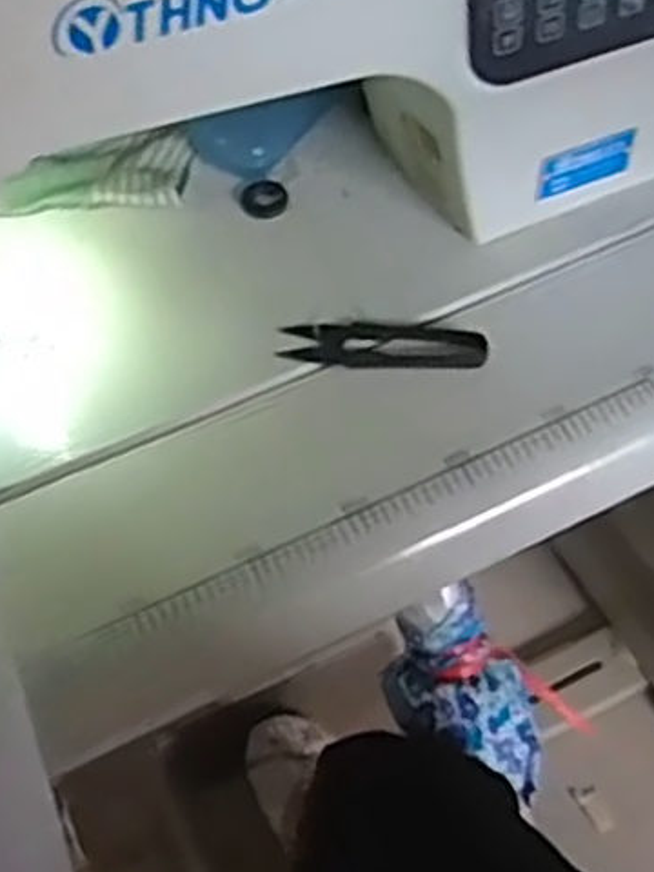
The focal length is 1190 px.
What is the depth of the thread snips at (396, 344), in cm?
57.3
